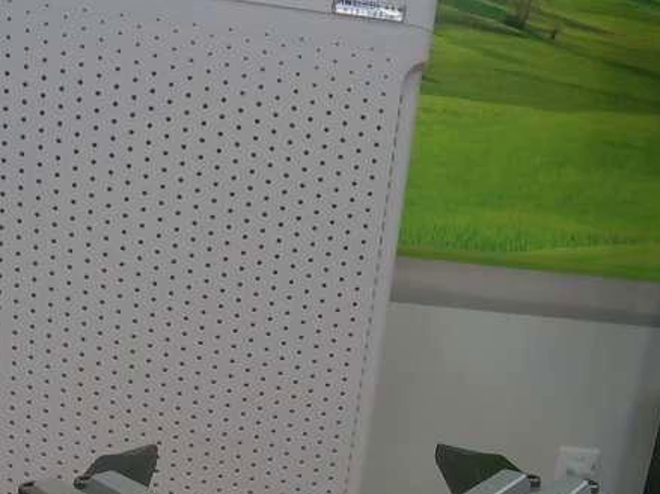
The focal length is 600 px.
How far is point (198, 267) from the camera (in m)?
0.60
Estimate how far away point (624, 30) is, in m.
1.04
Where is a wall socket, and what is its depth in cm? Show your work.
Location: (574, 461)
Edges: (556, 462), (600, 463)
Size in the image = √((600 − 556)² + (463 − 462)²) = 44 px
Physical size ≈ 9.1 cm
Distance from the camera = focal length × physical size / size in the image = 600 × 9.1 / 44 = 124.1 cm
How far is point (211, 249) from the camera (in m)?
0.60
